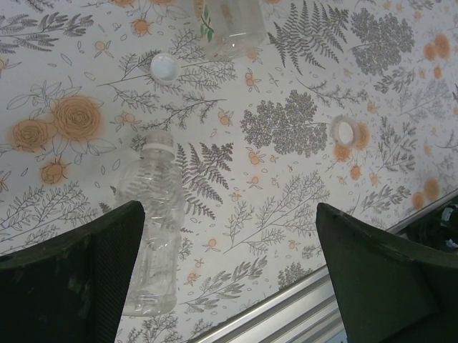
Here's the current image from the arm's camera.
Which sideways direction is toward the small white cap at x=164, y=69 for the gripper, left or right? Left.
Which lateral side of the fingertips, as seen in the photo, is the bottle at x=150, y=181 on? Left.
Taking the small white cap at x=164, y=69 as the starting point, is the bottle at x=150, y=181 up or down in the frame? Down.
